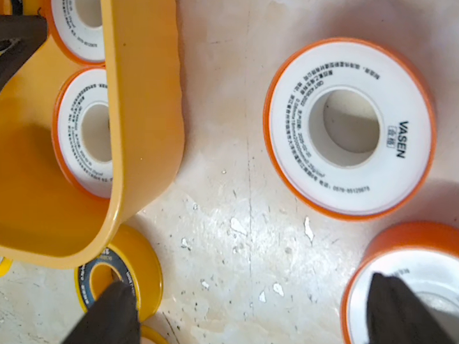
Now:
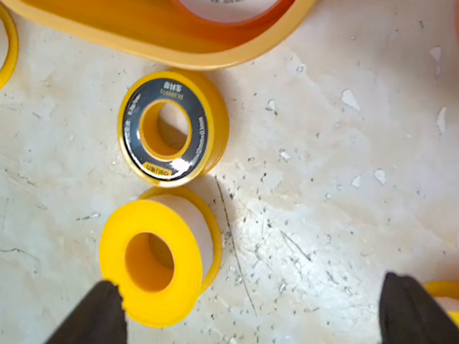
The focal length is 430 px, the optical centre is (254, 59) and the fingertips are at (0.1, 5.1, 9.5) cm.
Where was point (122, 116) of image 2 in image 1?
[79, 281]
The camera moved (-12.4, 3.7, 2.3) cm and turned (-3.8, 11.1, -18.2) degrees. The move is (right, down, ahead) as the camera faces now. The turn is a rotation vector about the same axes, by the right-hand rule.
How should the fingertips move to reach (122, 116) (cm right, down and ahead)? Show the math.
Match in image 1: (79, 281)
Lens distortion: small
With the camera's turn undone = (79, 281) rotated by (3.8, -11.1, 18.2) degrees = (-85, 186)
Disparity in x = -85 − 122 = -207 px
Pixels from centre = -85 − 254 = -339 px
Depth = (focal length × move right − pixels from centre × move ahead) / disparity = (430 × (-12.4) − (-339) × 2.3) / (-207) = (-5332 − (-779.7)) / (-207) = -4552.3 / (-207) = 22.0 cm
Right of the camera ≈ -6.7 cm
Down from the camera ≈ 2.7 cm
From the fingertips = (right, down, depth) − fingertips = (-6.7, 2.7, 22.0) − (0.1, 5.1, 9.5) = (-6.8, -2.4, 12.5) cm
Between the fingers? no
